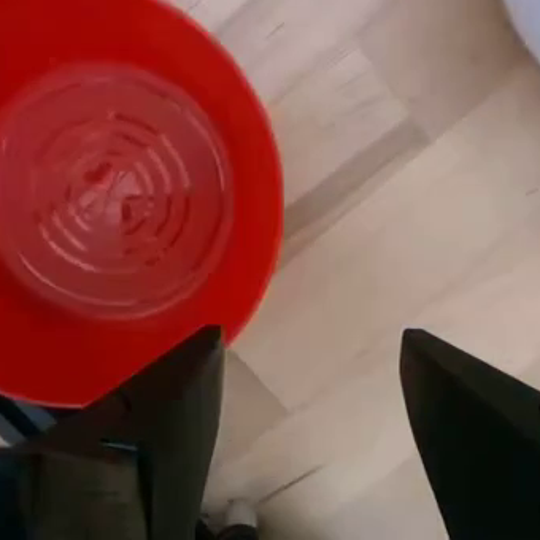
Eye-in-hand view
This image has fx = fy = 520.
### In which horizontal direction in the image must the red bowl at column 61, row 183 be moved to line up with the gripper?
Right.

### Would going 2 inches forward take the gripper's fingertips beyond the red bowl at column 61, row 183? (Y/N)
N.

### Considering only down and up in the image, which one brings the gripper closer to the red bowl at column 61, row 183?
Up.

